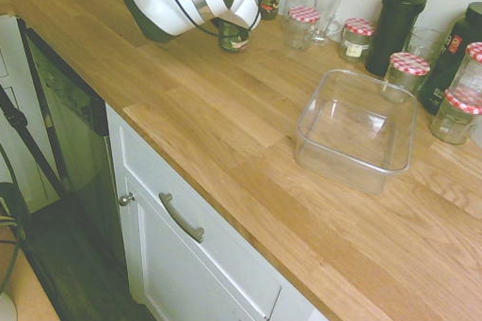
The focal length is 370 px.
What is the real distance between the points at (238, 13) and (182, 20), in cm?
14.7
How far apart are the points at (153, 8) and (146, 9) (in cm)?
1.4
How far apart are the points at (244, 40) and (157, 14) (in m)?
0.303
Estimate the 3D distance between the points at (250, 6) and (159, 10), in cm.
20.1
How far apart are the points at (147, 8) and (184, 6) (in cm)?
6.7
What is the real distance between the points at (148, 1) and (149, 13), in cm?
2.0
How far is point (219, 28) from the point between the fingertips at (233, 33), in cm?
3.7
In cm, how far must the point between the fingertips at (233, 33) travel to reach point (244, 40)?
4.5
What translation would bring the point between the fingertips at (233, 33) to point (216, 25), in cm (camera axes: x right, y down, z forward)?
-4.1, -1.6, -1.4
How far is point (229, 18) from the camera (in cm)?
78.3
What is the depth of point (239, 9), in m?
0.721
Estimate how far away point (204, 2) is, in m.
0.601
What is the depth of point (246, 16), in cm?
72.9
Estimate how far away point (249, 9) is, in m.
0.730
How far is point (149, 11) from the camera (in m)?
0.619
